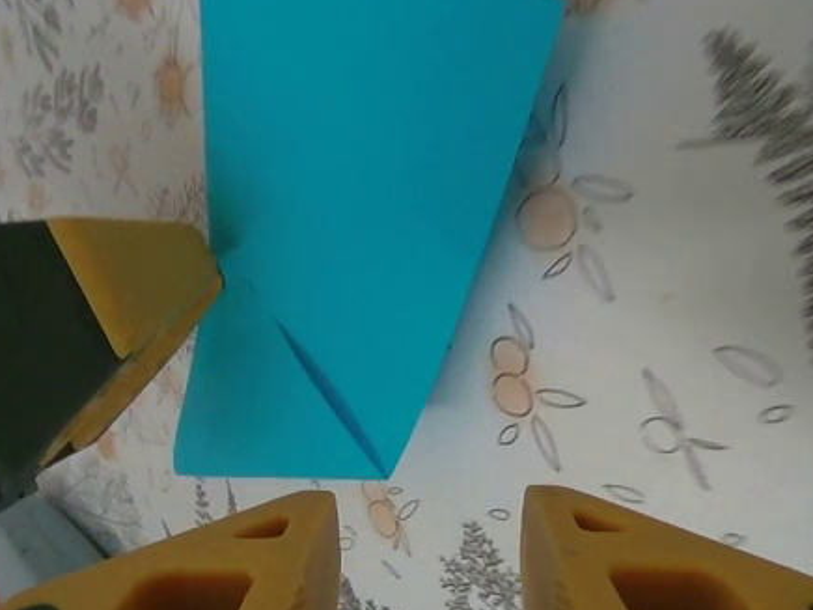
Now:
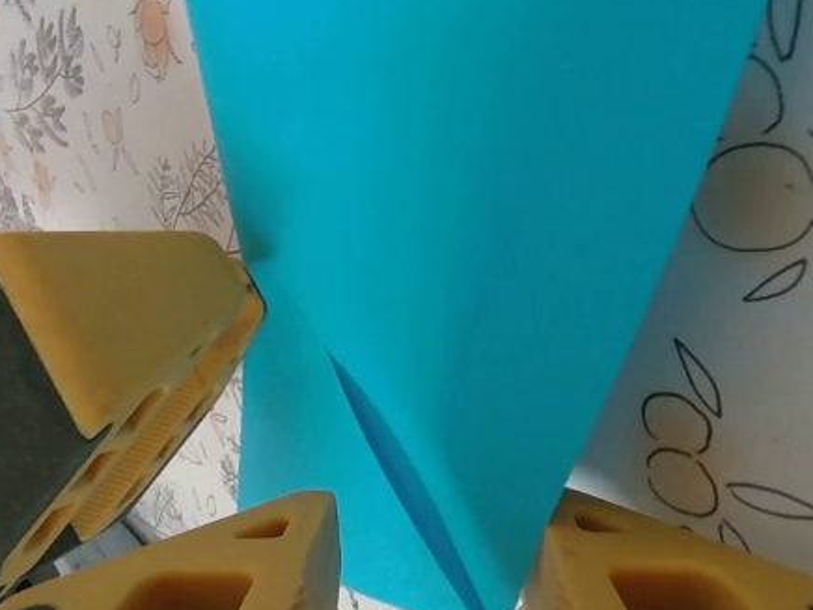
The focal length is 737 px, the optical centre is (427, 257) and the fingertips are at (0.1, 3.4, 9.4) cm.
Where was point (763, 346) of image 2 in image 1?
[553, 304]
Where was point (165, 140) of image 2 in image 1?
[167, 173]
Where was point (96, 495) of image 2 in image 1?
[98, 410]
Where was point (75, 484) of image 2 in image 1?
[98, 395]
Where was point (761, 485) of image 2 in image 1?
[555, 390]
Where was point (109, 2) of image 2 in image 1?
[133, 65]
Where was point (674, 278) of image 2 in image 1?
[507, 267]
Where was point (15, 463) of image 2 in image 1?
[69, 374]
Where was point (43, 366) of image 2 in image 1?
[90, 308]
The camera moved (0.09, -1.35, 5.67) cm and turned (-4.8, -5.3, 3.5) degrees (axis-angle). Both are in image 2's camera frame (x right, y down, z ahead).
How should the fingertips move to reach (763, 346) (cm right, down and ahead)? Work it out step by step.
In image 1: (553, 304)
Lens distortion: small
Without the rotation = (553, 304) rotated by (4.8, 5.3, -3.5) degrees = (625, 232)
Disparity in x = 625 − 763 = -138 px
Pixels from centre = 625 − 427 = 198 px
Depth = (focal length × move right − pixels from centre × move ahead) ÷ disparity = (737 × 0.09 − 198 × 5.67) ÷ (-138) = (66.33 − 1122.66) ÷ (-138) = -1056.33 ÷ (-138) = 7.7 cm
Right of the camera = (x − centre x) × depth ÷ focal length = (763 − 427) × 7.7 ÷ 737 = 3.5 cm
Down from the camera = (y − centre y) × depth ÷ focal length = (346 − 257) × 7.7 ÷ 737 = 0.9 cm
Offset = (right, down, depth) − fingertips = (3.5, 0.9, 7.7) − (0.1, 3.4, 9.4) = (3.4, -2.5, -1.7) cm
Would the fingertips close on that exact spot? no
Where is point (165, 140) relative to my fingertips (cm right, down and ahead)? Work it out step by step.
In image 1: (167, 173)
Lens distortion: small
Without the rotation = (167, 173) rotated by (4.8, 5.3, -3.5) degrees = (232, 127)
Disparity in x = 232 − 165 = 67 px
Pixels from centre = 232 − 427 = -195 px
Depth = (focal length × move right − pixels from centre × move ahead) ÷ disparity = (737 × 0.09 − (-195) × 5.67) ÷ 67 = (66.33 − (-1105.65)) ÷ 67 = 1171.98 ÷ 67 = 17.5 cm
Right of the camera = (x − centre x) × depth ÷ focal length = (165 − 427) × 17.5 ÷ 737 = -6.2 cm
Down from the camera = (y − centre y) × depth ÷ focal length = (140 − 257) × 17.5 ÷ 737 = -2.8 cm
Offset = (right, down, depth) − fingertips = (-6.2, -2.8, 17.5) − (0.1, 3.4, 9.4) = (-6.3, -6.2, 8.1) cm
Would the fingertips close on that exact spot? no
